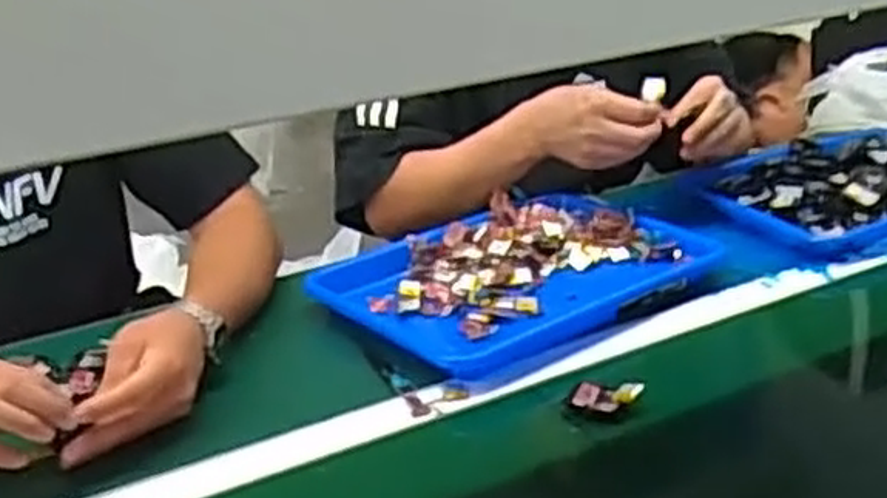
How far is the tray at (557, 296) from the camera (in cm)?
101.5
